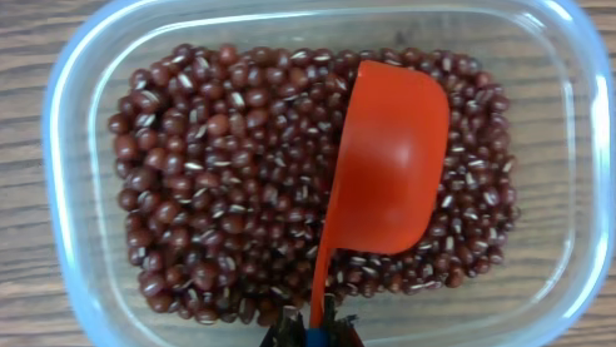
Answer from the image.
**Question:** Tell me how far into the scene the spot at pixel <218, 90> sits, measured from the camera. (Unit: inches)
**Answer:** ~5.5 inches.

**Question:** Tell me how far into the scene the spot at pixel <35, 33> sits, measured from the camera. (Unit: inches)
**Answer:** ~6.9 inches.

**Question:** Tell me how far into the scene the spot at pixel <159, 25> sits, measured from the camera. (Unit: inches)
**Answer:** ~6.8 inches.

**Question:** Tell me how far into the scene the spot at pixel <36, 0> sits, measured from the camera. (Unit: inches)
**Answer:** ~6.9 inches.

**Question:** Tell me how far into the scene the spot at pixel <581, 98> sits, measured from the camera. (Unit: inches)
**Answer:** ~7.4 inches.

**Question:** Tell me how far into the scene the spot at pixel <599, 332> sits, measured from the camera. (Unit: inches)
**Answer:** ~7.8 inches.

